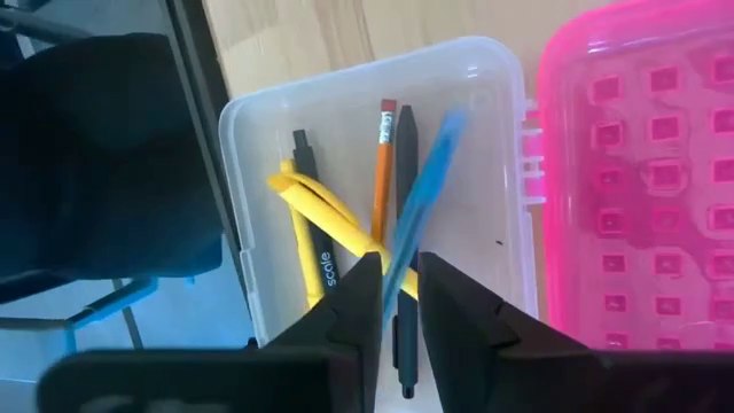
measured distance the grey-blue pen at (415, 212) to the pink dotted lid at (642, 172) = 8.5 centimetres.
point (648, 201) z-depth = 13.6 centimetres.
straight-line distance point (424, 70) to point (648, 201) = 10.1 centimetres.
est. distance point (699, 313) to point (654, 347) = 2.0 centimetres.
